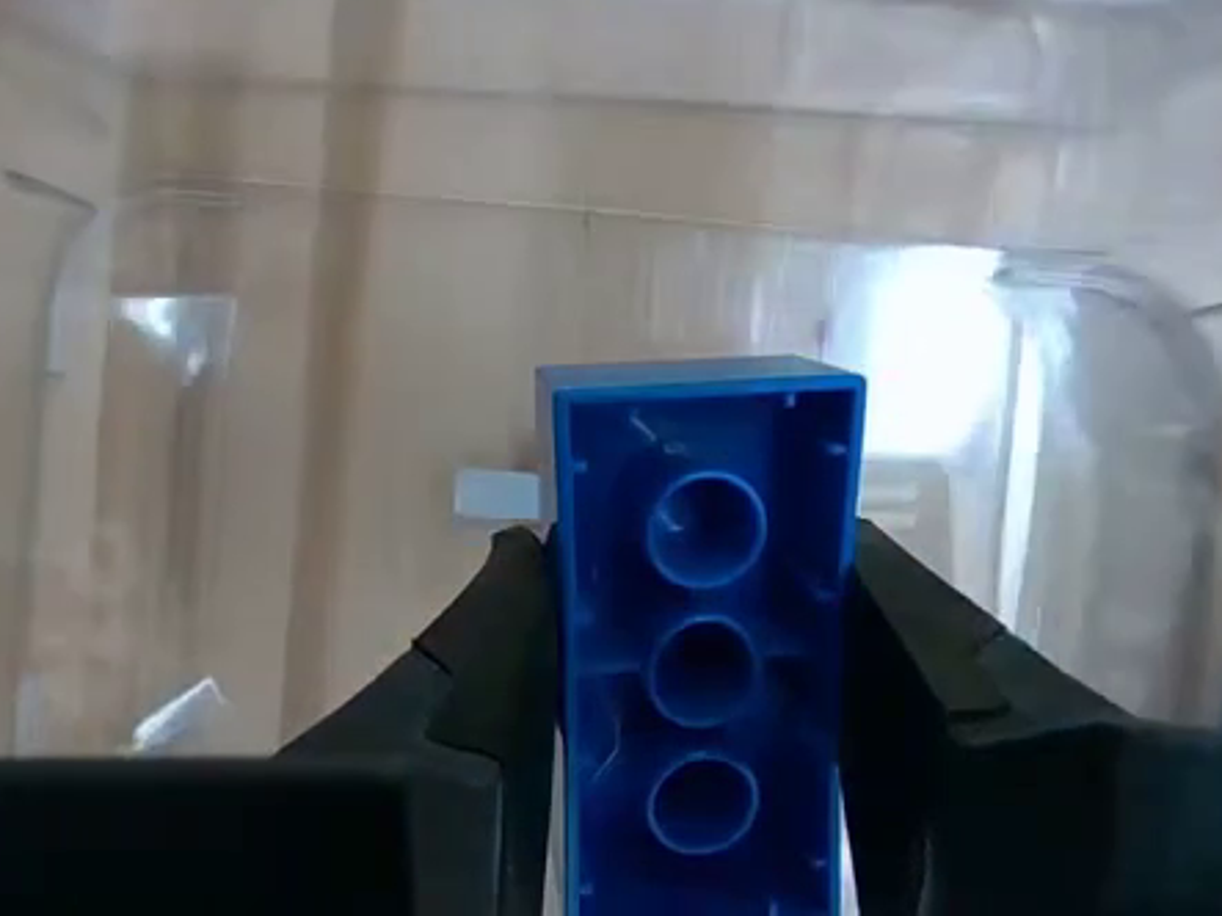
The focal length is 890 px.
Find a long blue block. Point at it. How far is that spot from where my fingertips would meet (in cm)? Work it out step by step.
Where the fingertips would meet: at (649, 574), depth ≈ 10.9 cm
Long blue block: at (704, 600), depth ≈ 8.7 cm
Ahead = object depth - fingertip depth = 8.7 - 10.9 = -2.2 cm
Right of the fingertips ≈ 0.3 cm
Down from the fingertips ≈ -0.1 cm
Straight-line distance = √(ahead² + right² + down²) = √((-2.2)² + 0.3² + (-0.1)²) = 2.2 cm
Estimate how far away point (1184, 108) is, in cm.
15.2
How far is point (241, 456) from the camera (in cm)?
17.3
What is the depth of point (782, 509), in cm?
8.7
